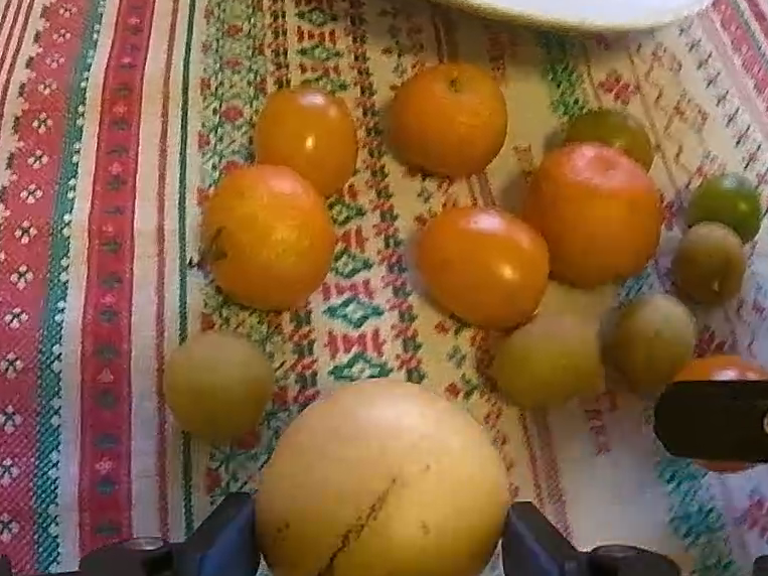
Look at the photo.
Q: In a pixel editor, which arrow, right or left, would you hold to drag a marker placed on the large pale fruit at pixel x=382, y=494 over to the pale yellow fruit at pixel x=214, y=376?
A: left
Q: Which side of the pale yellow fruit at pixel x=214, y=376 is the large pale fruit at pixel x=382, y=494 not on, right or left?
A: left
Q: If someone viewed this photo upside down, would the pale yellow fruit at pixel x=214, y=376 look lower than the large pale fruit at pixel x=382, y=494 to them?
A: yes
